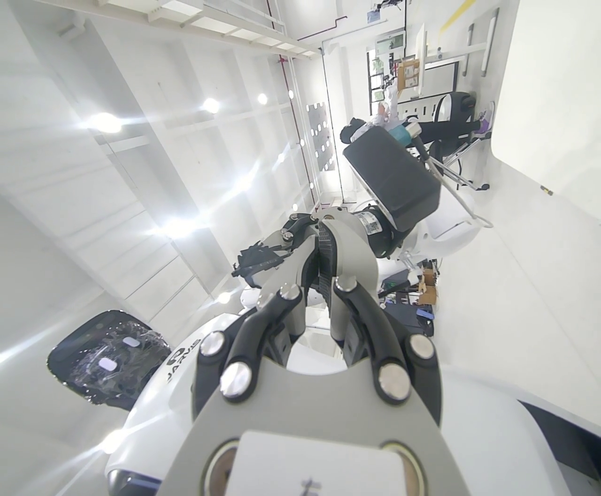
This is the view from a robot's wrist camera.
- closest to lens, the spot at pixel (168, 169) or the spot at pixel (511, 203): spot at pixel (511, 203)
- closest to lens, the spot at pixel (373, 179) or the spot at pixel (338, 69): spot at pixel (373, 179)
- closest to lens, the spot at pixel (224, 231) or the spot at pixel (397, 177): spot at pixel (397, 177)
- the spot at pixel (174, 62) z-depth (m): 3.21
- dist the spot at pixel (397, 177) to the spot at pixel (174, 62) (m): 4.60
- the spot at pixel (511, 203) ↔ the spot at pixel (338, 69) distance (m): 5.72
